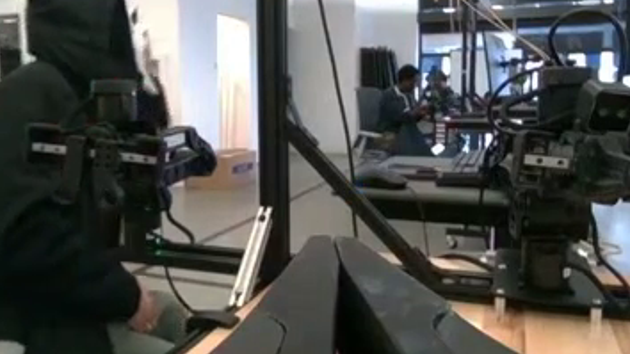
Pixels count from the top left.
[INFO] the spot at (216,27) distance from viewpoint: 212.3 in
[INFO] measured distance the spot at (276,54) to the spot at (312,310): 29.0 in
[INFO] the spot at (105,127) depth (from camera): 31.3 in
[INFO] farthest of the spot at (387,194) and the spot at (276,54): The spot at (387,194)
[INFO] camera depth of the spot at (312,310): 3.0 in
